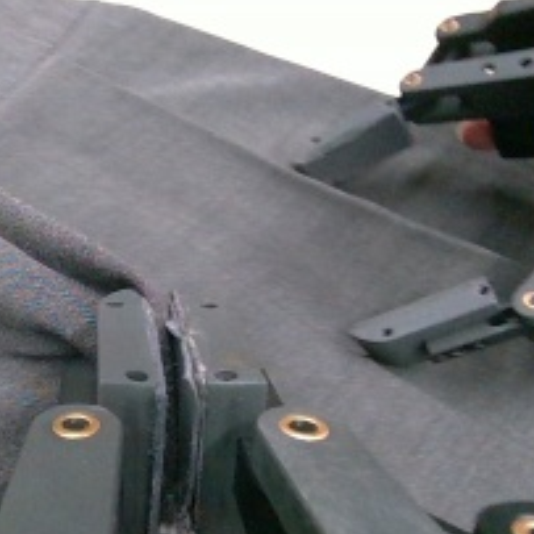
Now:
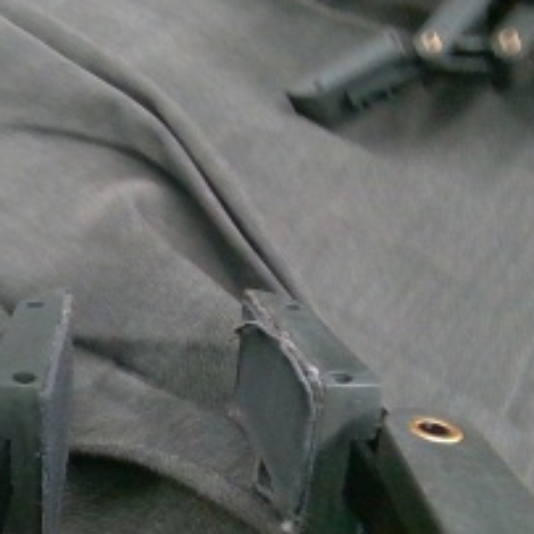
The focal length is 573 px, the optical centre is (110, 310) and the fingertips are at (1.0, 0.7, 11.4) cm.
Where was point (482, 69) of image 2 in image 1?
out of view
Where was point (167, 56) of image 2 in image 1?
[205, 275]
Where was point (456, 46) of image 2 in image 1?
out of view
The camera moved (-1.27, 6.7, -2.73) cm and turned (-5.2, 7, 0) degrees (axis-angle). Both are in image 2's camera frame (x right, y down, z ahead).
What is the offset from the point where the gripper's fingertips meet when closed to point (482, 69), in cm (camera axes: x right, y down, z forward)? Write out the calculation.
Match in image 1: out of view, so can't triangulate
Depth: about 18.4 cm
Right of the camera: about 12.1 cm
Down from the camera: about -7.8 cm
Offset = (right, down, depth) - fingertips = (12.1, -7.8, 18.4) - (1.0, 0.7, 11.4) = (11.1, -8.5, 7.0) cm
Between the fingers? no
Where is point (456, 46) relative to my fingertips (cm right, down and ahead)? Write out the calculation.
Match in image 1: out of view, so can't triangulate
Depth: about 18.6 cm
Right of the camera: about 11.4 cm
Down from the camera: about -8.7 cm
Offset = (right, down, depth) - fingertips = (11.4, -8.7, 18.6) - (1.0, 0.7, 11.4) = (10.4, -9.4, 7.2) cm
Between the fingers? no
